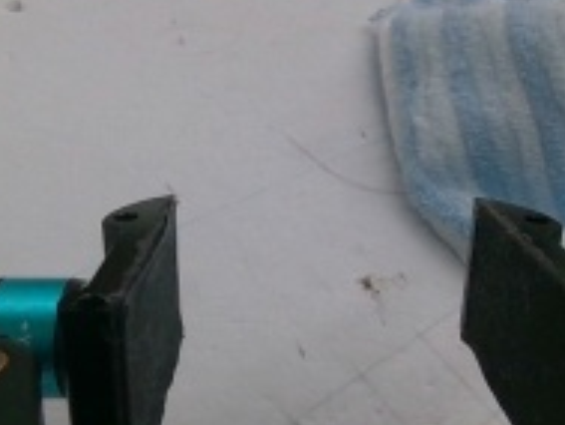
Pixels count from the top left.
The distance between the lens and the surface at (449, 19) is 217 millimeters.
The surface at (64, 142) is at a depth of 181 millimeters.
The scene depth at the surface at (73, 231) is 160 millimeters.
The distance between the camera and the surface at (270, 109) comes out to 206 millimeters.
